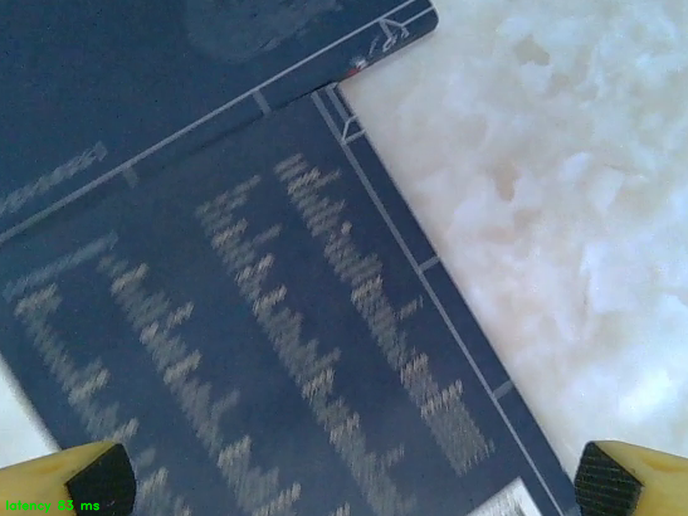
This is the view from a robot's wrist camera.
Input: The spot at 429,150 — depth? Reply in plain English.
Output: Depth: 177 mm.
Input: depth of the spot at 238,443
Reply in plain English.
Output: Maybe 151 mm.
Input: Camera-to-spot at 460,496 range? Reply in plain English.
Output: That's 156 mm.
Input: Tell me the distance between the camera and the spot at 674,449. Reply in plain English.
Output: About 173 mm.
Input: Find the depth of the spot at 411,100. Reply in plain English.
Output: Roughly 178 mm.
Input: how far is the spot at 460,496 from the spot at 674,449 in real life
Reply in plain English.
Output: 85 mm or so.
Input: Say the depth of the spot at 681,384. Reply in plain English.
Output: 175 mm, roughly.
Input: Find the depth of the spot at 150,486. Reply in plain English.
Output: 149 mm from the camera.
